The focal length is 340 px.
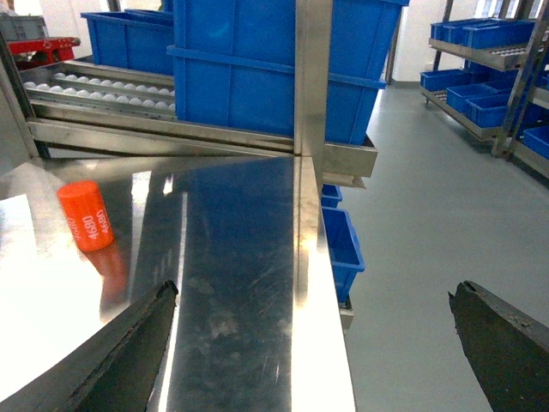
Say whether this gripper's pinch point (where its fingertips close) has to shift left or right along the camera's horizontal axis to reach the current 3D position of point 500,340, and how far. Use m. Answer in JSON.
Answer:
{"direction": "right", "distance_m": 0.042}

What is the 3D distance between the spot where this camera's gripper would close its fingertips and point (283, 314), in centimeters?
27.1

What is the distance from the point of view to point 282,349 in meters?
0.321

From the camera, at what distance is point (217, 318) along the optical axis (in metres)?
0.353

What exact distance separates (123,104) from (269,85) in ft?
1.439

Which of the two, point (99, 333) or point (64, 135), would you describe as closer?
point (99, 333)

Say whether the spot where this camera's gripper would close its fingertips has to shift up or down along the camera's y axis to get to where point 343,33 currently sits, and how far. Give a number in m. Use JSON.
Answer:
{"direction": "up", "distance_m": 0.388}

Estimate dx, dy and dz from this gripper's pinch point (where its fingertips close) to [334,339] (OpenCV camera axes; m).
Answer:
(0.044, 0.100, 0.232)

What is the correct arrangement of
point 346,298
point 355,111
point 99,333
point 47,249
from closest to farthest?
point 99,333 < point 47,249 < point 355,111 < point 346,298

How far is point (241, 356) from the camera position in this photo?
1.031ft

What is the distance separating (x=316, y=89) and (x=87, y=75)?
0.863m

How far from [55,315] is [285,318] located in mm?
238

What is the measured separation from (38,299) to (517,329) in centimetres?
44.0

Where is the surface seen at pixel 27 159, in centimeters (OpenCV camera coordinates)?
(-55.6, -11.9, 75.3)

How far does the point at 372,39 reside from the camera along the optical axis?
0.698 m

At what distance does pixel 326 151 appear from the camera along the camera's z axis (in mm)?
797

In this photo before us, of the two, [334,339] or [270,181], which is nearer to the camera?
[334,339]

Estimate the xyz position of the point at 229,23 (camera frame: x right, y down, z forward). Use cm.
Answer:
(-10.4, -38.8, 70.0)

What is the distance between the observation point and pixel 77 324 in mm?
345

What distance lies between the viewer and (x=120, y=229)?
493mm

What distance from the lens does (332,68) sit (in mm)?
734

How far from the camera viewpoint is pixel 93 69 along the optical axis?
1122 millimetres

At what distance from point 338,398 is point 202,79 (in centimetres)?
69.3

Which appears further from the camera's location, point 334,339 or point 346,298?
point 346,298

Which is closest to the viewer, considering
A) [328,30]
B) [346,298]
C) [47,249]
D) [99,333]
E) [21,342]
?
[99,333]

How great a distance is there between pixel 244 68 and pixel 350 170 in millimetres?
331

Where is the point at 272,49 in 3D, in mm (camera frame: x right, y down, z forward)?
(-17, -344, 718)
